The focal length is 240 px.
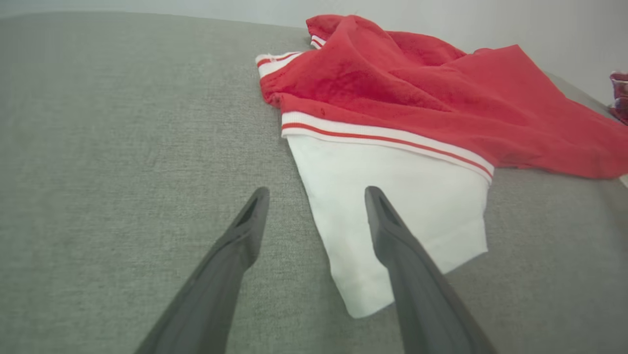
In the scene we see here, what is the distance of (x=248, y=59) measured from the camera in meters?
0.24

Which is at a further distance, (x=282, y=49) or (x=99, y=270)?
(x=282, y=49)

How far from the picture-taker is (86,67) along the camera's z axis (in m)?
0.19

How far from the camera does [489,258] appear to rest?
0.495 ft

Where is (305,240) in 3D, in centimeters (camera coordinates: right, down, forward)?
(-0.5, 3.1, 13.9)

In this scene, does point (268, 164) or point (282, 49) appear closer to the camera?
point (268, 164)

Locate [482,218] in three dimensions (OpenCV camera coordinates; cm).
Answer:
(11.6, 2.1, 16.2)

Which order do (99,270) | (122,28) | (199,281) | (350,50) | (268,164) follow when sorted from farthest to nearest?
1. (122,28)
2. (350,50)
3. (268,164)
4. (99,270)
5. (199,281)

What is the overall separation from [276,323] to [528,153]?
0.760 ft

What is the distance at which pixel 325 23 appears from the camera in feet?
0.89

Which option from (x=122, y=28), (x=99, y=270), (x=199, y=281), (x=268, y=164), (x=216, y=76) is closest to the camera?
(x=199, y=281)

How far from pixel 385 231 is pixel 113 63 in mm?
266

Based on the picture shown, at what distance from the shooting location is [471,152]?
0.18 meters

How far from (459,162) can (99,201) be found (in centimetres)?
23.1

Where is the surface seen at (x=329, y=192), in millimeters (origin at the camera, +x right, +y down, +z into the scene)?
(10, 3, 151)

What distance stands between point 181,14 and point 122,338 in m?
0.60

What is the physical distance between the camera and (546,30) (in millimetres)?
617

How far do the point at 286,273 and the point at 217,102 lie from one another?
14.2 centimetres

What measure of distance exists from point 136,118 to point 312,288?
0.17 meters

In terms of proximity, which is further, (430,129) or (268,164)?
(430,129)

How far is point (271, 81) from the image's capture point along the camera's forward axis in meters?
0.19

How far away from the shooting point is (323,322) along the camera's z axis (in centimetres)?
12.0

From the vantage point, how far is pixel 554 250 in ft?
0.53
